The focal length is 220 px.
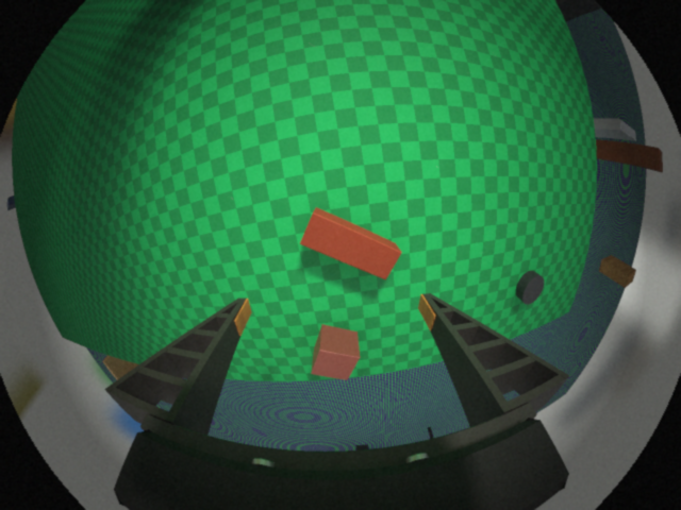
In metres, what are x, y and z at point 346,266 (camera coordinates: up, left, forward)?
(-0.011, -0.006, 0.211)

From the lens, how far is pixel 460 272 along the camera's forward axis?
0.21m

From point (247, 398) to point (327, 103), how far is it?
7.515 feet

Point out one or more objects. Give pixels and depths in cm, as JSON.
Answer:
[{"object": "block", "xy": [350, 243], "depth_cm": 17.6}, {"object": "cap", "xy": [529, 287], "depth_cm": 20.7}]

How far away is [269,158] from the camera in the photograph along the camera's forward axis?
173 millimetres

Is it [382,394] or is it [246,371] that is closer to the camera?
[246,371]

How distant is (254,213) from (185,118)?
0.12m

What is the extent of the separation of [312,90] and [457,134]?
0.13m

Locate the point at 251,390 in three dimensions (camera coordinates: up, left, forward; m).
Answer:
(-1.192, 0.781, 1.613)

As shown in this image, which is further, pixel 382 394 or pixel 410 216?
pixel 382 394

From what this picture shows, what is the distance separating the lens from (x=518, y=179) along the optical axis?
0.578 ft

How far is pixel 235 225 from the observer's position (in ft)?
0.64

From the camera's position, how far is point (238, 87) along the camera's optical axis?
0.15 m

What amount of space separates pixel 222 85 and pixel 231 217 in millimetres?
129

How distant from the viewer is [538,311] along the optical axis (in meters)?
0.24

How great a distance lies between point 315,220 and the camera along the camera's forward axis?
0.17 meters

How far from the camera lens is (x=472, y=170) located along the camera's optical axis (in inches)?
6.93

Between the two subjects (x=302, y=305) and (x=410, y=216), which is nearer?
(x=410, y=216)
